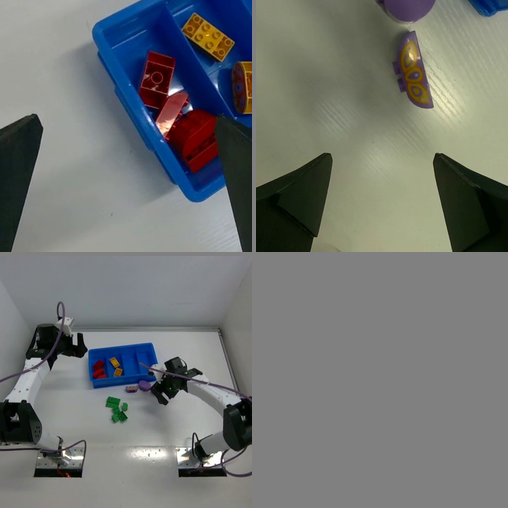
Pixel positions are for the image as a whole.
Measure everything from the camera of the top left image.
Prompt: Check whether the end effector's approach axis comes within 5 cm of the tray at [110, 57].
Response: no

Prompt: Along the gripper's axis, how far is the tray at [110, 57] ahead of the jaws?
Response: ~12.5 cm

